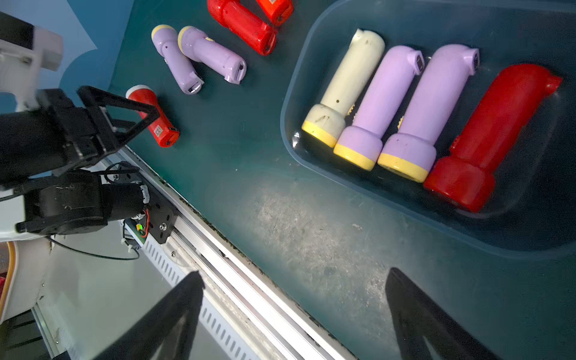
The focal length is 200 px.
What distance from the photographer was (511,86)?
167mm

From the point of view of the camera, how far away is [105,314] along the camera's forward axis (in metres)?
0.45

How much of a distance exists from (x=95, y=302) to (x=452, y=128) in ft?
2.42

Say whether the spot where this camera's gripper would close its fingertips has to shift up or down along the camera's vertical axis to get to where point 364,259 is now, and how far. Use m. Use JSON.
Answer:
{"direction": "down", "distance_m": 0.048}

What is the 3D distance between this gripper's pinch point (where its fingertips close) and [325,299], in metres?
0.20

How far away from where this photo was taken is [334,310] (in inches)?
9.93

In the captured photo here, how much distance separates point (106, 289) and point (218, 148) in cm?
41.8

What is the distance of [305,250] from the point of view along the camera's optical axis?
27.1 cm

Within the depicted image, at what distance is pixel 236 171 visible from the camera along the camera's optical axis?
0.32 meters

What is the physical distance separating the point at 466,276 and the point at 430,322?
0.20 metres

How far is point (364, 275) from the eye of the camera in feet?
0.79

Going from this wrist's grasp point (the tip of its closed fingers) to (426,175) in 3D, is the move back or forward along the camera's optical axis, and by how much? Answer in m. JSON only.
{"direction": "forward", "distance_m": 0.096}

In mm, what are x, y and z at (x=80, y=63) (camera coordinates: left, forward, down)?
(456, 442, -221)

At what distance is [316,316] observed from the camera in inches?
10.29

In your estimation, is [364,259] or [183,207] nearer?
[364,259]

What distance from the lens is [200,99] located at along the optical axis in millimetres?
358

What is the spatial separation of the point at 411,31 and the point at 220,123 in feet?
0.92

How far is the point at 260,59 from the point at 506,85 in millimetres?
281

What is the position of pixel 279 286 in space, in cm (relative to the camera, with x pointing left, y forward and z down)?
(1.1, 28.3, 15.1)

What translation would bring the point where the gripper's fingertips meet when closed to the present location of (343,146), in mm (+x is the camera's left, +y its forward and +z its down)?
(-59, 118, -76)

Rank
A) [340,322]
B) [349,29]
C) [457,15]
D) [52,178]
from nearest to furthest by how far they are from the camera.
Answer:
[457,15] < [349,29] < [340,322] < [52,178]

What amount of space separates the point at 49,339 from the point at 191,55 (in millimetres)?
799

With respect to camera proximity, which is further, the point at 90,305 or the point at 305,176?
the point at 90,305

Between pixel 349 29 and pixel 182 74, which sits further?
pixel 182 74

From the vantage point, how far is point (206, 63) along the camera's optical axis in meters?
0.31

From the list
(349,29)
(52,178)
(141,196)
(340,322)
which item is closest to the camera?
(349,29)

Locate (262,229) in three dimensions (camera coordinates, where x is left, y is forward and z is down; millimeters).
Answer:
(36, 298, 79)
